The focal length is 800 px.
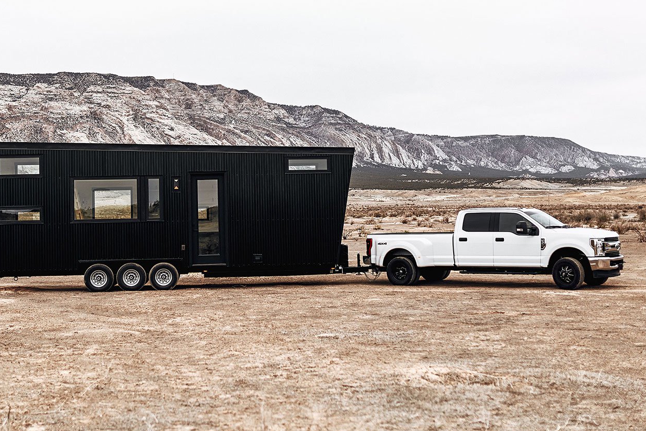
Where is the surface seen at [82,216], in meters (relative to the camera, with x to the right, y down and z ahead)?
(-5.42, 0.02, 17.80)

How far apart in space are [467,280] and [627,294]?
4485mm

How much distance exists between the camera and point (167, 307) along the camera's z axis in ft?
50.0

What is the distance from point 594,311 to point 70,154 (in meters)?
11.3

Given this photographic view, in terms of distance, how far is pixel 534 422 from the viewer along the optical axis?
7.23 metres

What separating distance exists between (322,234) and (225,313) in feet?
16.8

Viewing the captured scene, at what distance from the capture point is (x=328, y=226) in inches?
746

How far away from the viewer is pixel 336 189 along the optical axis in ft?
62.3

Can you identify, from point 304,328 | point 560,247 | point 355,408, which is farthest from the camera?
point 560,247

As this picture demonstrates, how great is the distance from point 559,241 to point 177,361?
36.7ft

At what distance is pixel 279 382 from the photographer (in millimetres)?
8704

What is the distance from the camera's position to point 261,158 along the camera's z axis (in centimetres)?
1869

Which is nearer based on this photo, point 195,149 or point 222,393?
point 222,393

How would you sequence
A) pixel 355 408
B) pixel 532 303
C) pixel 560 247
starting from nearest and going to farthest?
1. pixel 355 408
2. pixel 532 303
3. pixel 560 247

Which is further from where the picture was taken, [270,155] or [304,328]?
[270,155]

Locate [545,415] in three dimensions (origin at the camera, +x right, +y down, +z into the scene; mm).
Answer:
(1999, 1802, 7459)

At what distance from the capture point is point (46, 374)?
29.9 ft

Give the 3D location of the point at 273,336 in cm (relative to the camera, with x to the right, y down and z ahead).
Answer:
(-72, 174, 1165)

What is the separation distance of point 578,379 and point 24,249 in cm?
1274

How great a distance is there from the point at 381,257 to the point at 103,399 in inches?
475

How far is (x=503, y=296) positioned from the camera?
16.9m

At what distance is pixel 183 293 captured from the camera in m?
17.7

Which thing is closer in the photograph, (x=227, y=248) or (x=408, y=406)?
(x=408, y=406)
